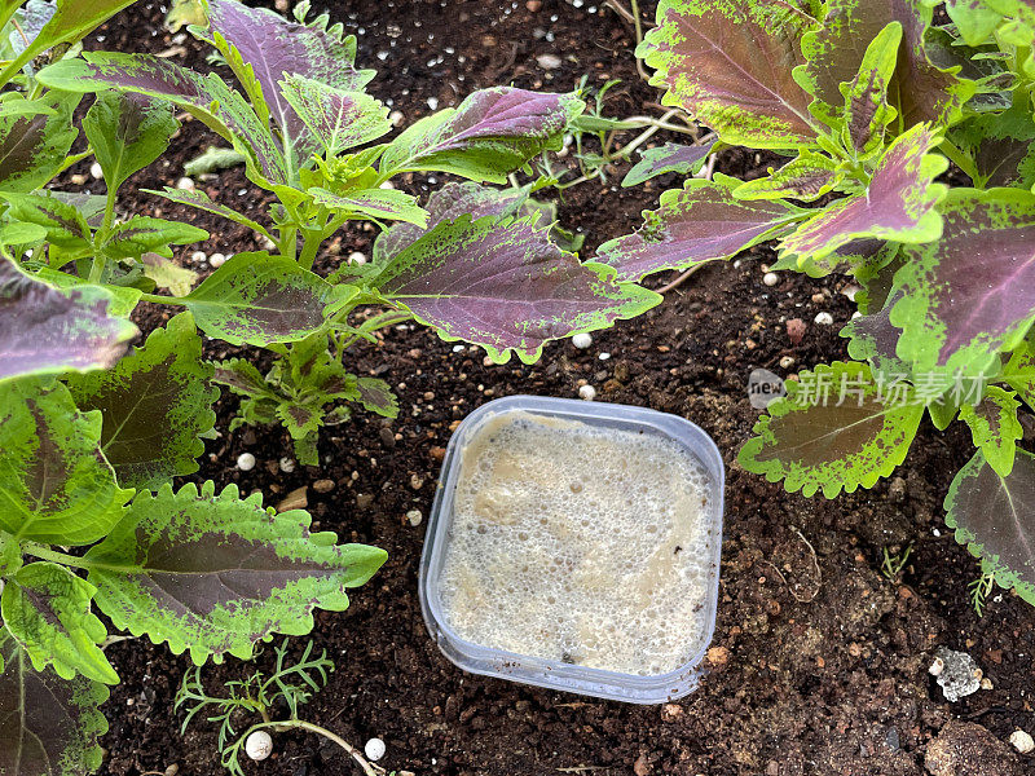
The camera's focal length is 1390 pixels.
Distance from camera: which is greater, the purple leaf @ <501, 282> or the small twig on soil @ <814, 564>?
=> the small twig on soil
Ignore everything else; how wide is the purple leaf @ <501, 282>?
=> ~4.7 centimeters
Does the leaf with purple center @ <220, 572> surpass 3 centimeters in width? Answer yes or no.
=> yes
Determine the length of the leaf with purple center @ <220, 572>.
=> ~9.3 centimeters
